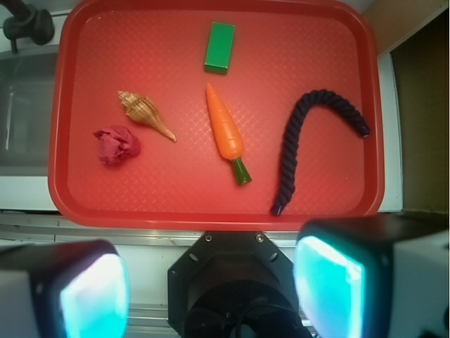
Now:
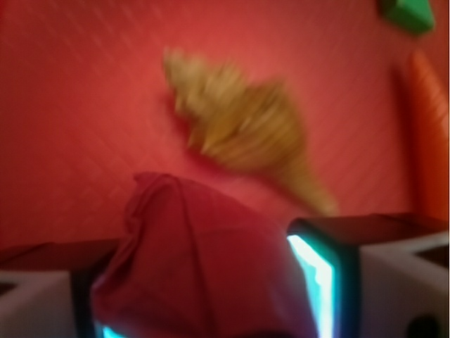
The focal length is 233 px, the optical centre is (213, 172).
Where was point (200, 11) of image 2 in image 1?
[142, 72]
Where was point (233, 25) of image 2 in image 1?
[152, 77]
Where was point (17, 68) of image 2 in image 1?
[84, 89]
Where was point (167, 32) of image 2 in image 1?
[131, 79]
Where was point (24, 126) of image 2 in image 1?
[85, 107]
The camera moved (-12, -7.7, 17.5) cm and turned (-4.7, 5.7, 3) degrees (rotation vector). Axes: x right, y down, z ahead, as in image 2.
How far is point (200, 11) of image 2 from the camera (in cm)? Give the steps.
In image 1: (142, 72)
Lens distortion: too large to triangulate
Estimated depth ~ 9.3 cm
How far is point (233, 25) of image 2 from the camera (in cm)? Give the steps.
In image 1: (152, 77)
Lens distortion: small
With the camera's turn undone = (152, 77) rotated by (4.7, -5.7, -3) degrees = (118, 54)
Shift in x = 118 - 233 = -115 px
Pixels from centre = 118 - 213 = -95 px
Depth = (focal length * move right - pixels from centre * move ahead) / shift = (233 * (-12) - (-95) * 17.5) / (-115) = (-2796 - (-1662.5)) / (-115) = -1133.5 / (-115) = 9.9 cm
